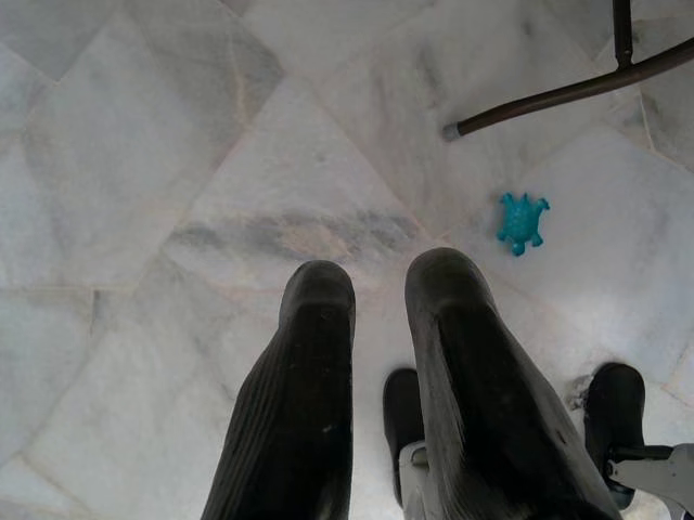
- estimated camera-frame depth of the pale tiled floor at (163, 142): 27.7 inches.
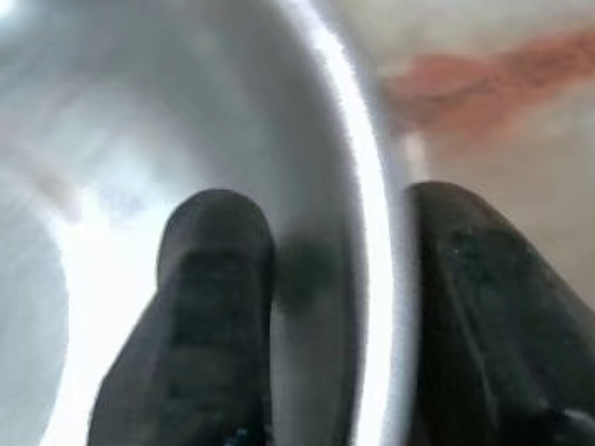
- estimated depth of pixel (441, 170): 4.4 inches.
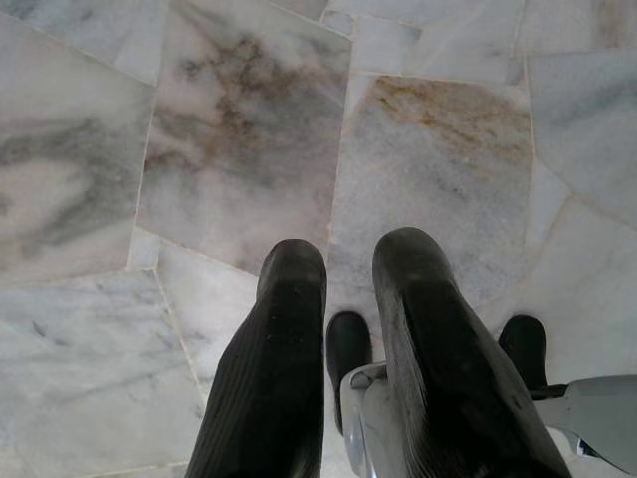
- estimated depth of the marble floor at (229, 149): 25.6 inches.
